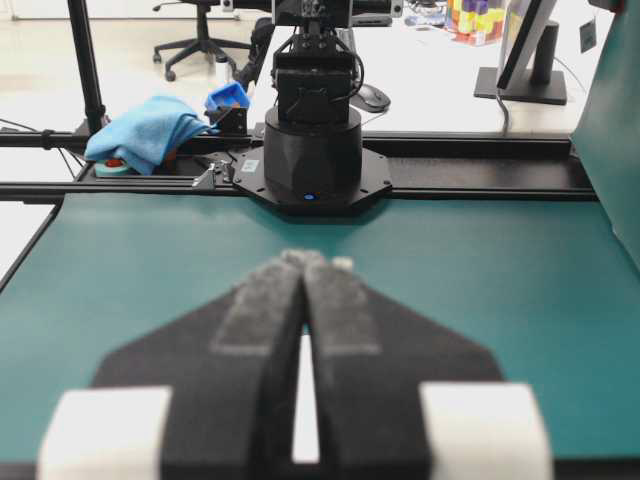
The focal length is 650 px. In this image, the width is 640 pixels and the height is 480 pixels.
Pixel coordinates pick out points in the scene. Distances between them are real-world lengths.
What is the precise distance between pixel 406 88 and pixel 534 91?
0.839ft

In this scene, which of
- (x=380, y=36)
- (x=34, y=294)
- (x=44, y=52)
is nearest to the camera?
(x=34, y=294)

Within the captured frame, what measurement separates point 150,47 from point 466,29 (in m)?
2.916

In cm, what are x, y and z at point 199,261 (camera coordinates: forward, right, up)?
(70.7, -12.7, -1.3)

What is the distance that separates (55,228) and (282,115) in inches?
11.66

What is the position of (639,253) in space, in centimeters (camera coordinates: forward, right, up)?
(70.4, 35.1, -0.4)

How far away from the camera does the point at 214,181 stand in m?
0.858

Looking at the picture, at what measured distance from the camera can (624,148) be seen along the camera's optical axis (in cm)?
73.1

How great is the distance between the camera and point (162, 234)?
75.5 centimetres

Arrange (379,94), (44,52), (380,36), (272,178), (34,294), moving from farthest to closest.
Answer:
(44,52) > (380,36) > (379,94) > (272,178) > (34,294)

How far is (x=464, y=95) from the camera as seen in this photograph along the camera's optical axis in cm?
129.6

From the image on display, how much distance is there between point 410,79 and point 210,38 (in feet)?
8.759

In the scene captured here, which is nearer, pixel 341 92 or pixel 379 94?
pixel 341 92

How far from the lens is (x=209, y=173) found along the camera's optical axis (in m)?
0.842

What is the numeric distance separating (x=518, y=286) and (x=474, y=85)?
2.555 feet

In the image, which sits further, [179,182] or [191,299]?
[179,182]

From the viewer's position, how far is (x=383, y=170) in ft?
2.838

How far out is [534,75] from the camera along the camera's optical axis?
4.451 feet

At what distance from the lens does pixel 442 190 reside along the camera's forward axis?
0.866 m

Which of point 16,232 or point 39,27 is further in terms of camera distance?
point 39,27

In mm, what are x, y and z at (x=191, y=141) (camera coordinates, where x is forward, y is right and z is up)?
(940, -180, 156)

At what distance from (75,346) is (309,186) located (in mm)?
324

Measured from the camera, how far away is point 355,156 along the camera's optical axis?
2.557 ft
